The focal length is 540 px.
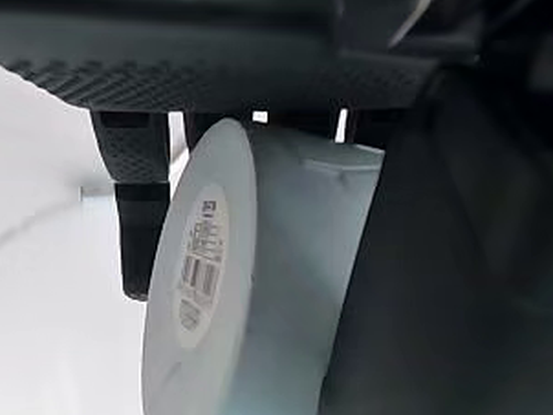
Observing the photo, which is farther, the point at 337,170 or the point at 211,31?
the point at 337,170

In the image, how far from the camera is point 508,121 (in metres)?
0.05

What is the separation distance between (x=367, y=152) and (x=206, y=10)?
0.05 metres

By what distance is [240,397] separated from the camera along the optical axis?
0.246 feet

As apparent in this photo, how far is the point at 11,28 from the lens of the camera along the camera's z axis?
0.06 meters

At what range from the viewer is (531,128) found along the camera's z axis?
0.05 metres

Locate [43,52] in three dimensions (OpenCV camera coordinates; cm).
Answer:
(-2.8, -1.9, 6.7)

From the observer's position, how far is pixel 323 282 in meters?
0.08

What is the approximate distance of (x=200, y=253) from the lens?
0.10 metres

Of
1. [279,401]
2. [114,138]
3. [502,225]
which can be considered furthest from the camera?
[114,138]

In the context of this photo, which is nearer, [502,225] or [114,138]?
[502,225]

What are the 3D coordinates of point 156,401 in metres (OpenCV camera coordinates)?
(-0.022, 0.037, 0.098)

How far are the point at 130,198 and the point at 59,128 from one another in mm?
450

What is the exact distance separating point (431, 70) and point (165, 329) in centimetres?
6.6

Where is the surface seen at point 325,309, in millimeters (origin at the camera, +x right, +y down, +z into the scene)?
(7, 14, 76)

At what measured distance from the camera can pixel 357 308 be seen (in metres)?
0.07

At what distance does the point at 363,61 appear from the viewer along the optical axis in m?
0.07

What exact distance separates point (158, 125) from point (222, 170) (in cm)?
4.2

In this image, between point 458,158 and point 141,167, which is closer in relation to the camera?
point 458,158

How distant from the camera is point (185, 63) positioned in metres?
0.07

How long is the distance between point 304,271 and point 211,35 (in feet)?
0.11

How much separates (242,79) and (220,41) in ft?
0.04

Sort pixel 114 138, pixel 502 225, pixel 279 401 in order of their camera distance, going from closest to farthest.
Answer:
pixel 502 225 < pixel 279 401 < pixel 114 138
